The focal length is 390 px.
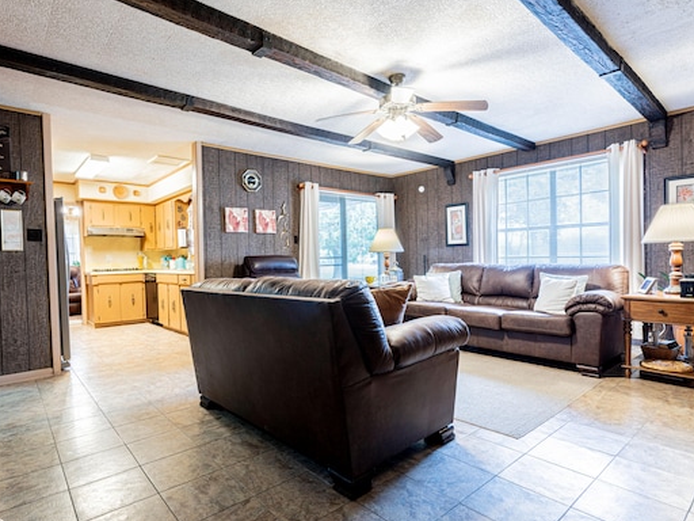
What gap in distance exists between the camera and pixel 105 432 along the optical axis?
7.82ft

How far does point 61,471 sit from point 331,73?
3004 mm

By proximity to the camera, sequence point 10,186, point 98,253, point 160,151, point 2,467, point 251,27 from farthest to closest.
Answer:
point 98,253 > point 160,151 > point 10,186 > point 251,27 > point 2,467

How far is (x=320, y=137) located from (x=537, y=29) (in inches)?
99.4

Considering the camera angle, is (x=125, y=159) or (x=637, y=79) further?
(x=125, y=159)

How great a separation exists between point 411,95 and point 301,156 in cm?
283

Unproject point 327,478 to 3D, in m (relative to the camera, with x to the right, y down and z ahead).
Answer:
(-0.10, 1.06, 1.91)

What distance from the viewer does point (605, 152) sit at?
16.1ft

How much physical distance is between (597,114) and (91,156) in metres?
6.26

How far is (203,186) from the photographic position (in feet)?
16.0

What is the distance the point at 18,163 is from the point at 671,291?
5.91 meters

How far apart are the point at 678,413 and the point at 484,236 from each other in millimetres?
3444

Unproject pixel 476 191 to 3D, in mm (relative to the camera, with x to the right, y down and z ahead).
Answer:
(1903, -1017, 6017)

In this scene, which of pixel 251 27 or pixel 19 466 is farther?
pixel 251 27

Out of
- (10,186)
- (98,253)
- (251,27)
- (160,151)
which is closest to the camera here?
(251,27)

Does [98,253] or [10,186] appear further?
[98,253]

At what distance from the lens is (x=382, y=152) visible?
17.8 ft

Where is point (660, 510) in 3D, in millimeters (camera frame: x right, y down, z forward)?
(1278, 1026, 1707)

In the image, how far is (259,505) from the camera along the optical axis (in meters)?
1.68

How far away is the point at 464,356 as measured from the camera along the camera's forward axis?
4.28 metres

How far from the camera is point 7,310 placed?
3.38 m

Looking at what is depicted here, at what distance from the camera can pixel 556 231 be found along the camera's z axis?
17.9ft

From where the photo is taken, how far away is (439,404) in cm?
225
